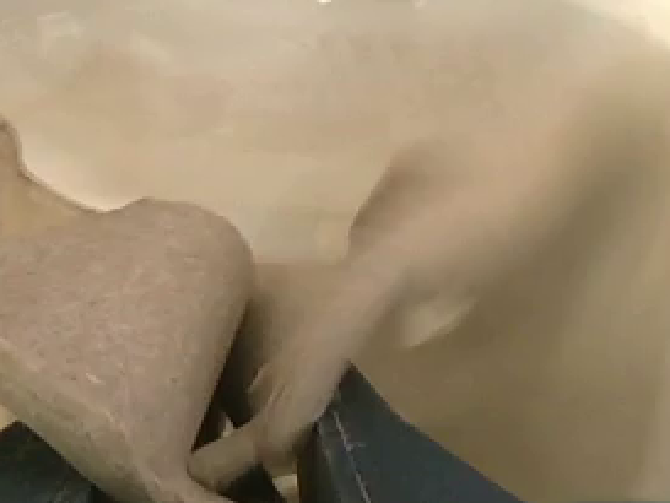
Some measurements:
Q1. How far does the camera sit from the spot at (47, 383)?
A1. It's 88 millimetres away.

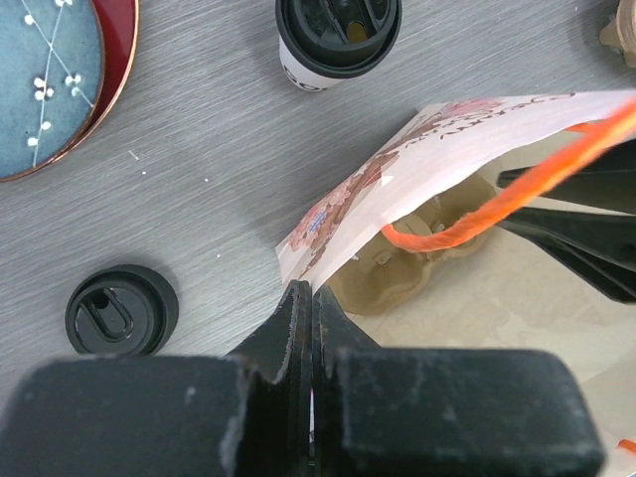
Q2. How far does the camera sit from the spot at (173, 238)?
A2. It's 369 millimetres away.

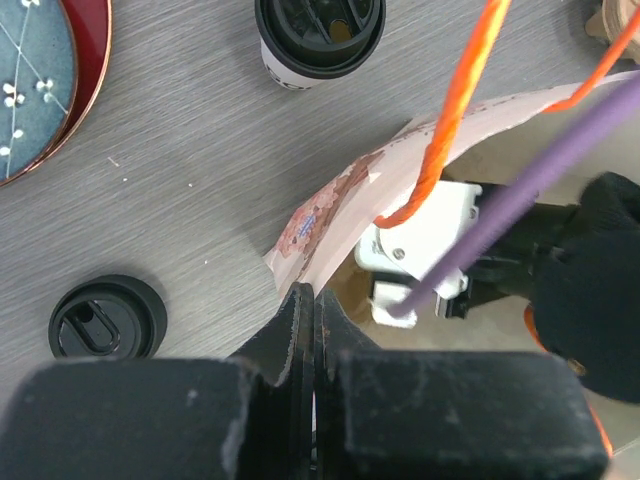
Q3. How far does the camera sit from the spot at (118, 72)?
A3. It's 334 millimetres away.

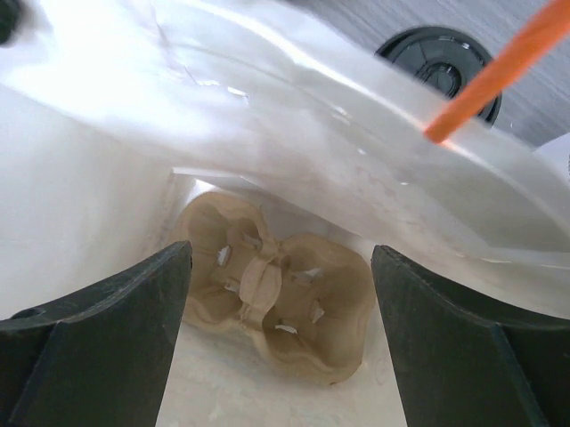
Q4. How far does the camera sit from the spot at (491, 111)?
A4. It's 219 millimetres away.

